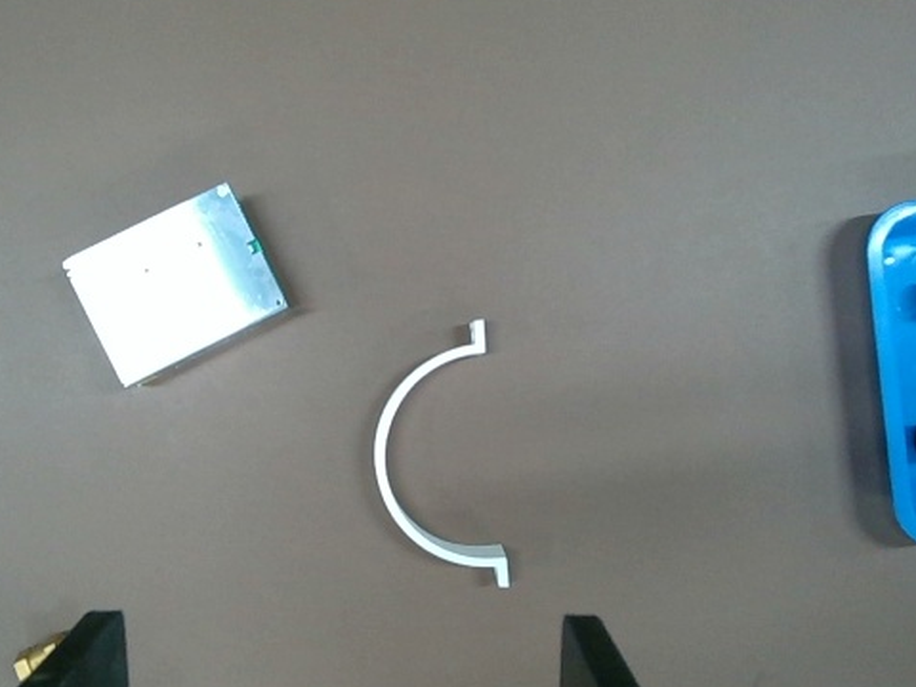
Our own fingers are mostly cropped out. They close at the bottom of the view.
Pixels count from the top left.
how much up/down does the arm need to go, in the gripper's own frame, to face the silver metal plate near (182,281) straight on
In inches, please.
up 3.8
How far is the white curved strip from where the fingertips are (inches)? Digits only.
15.8
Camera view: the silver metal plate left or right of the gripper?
left
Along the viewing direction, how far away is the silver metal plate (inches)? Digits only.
20.5
